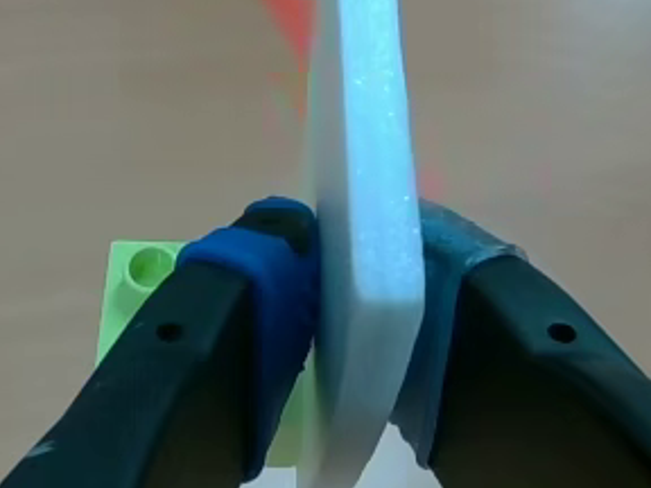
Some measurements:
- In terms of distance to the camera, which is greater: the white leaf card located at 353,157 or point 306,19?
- point 306,19
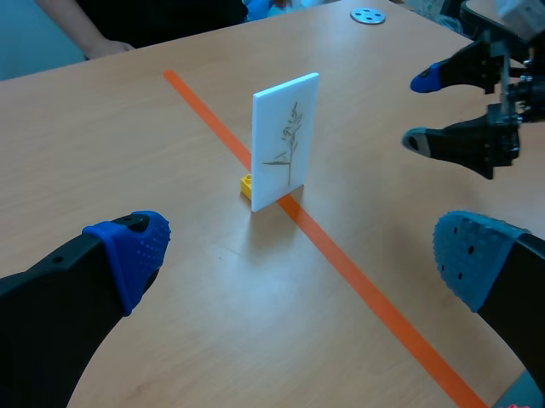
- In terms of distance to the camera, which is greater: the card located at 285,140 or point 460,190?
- point 460,190
